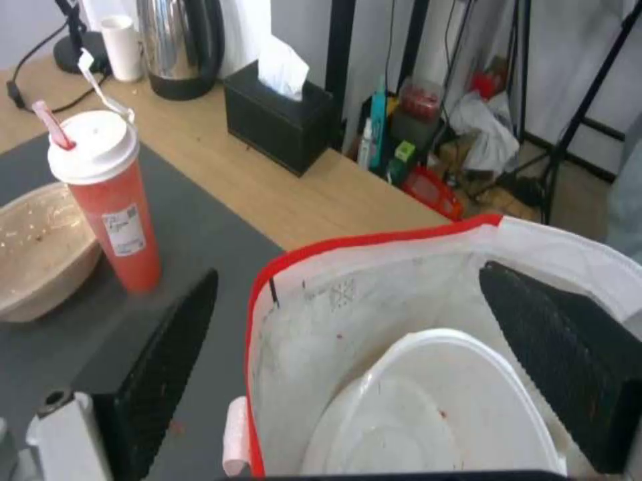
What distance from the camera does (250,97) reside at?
25.44 inches

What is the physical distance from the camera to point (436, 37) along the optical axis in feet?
4.770

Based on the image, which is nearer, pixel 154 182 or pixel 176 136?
pixel 154 182

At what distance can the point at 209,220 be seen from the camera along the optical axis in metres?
0.580

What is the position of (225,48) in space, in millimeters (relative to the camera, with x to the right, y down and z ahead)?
(-244, -363, 806)

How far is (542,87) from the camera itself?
249.6cm

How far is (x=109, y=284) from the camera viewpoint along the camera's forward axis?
48.5 centimetres

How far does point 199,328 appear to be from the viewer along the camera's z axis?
0.105 meters

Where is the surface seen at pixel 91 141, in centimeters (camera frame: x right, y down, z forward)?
(-25.9, -8.4, 35.9)

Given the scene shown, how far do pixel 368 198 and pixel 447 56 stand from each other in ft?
3.918

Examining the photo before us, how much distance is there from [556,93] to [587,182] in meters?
0.600

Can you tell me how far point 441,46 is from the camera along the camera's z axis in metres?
1.499

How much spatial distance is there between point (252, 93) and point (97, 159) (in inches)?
14.16

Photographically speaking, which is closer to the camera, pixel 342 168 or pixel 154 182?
pixel 154 182

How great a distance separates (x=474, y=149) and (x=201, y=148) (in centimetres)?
157.3

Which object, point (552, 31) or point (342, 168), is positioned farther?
point (552, 31)

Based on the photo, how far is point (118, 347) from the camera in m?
0.078
